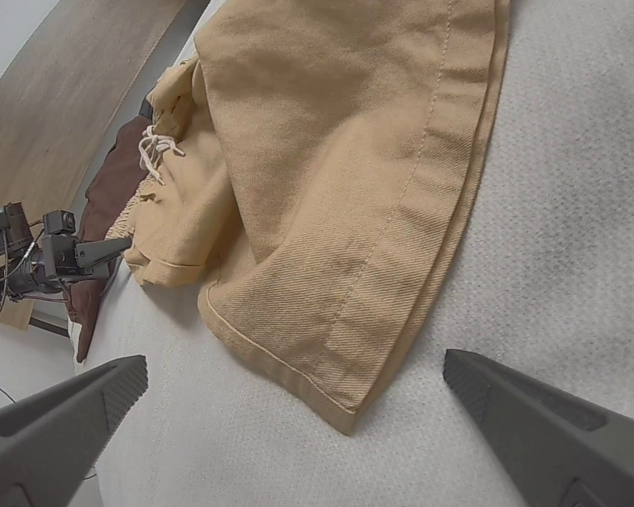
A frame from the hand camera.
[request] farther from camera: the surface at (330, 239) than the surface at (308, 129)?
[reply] no
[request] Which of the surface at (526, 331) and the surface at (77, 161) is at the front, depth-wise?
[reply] the surface at (526, 331)
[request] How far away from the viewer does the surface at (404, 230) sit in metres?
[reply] 0.102 m
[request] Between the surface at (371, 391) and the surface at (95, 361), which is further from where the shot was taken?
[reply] the surface at (95, 361)
